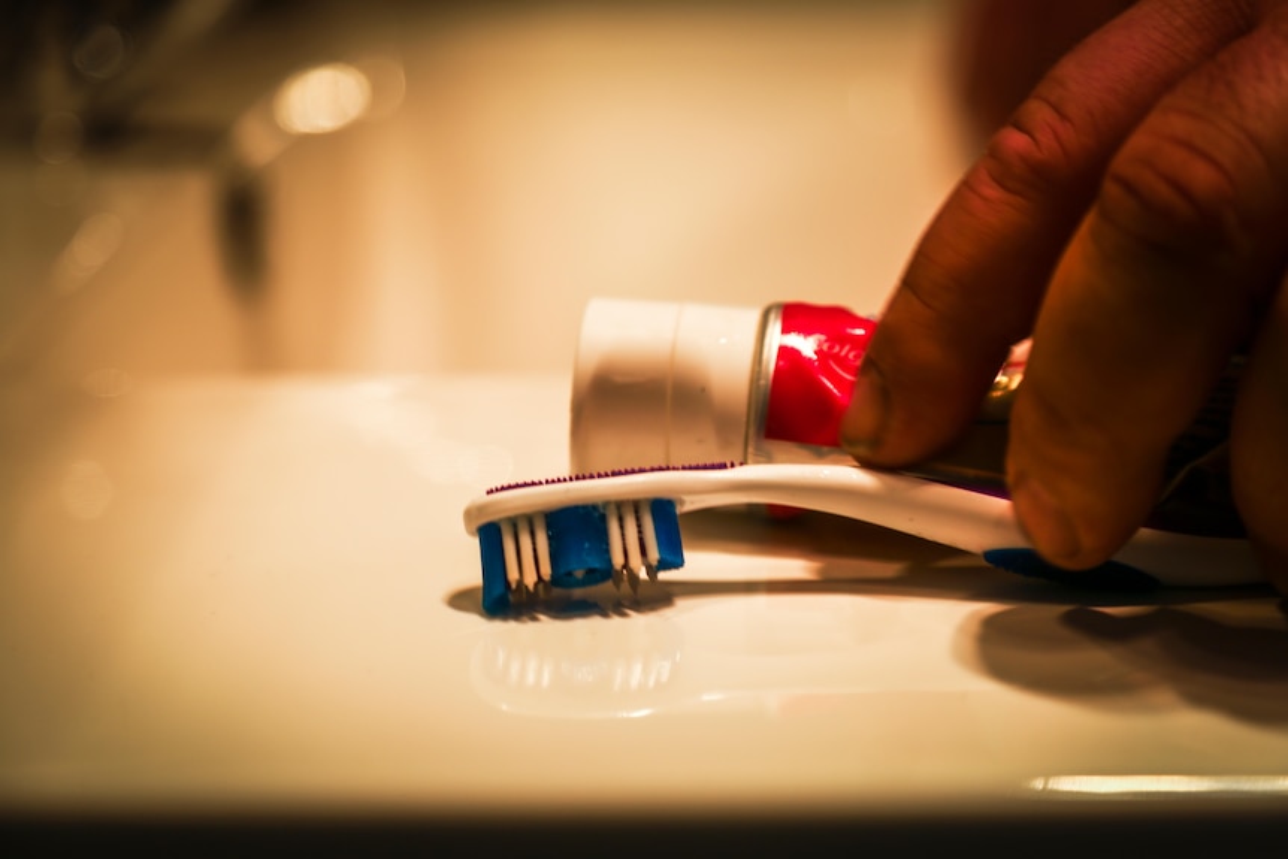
Prompt: Grasp planning: width of the toothbrush head?
Response: approximately 15 mm

Prompt: For my lab report, what is the width of the white tube cap?
Response: approximately 26 mm

Prompt: The toothbrush is how far from the camera?
Response: approximately 236 mm

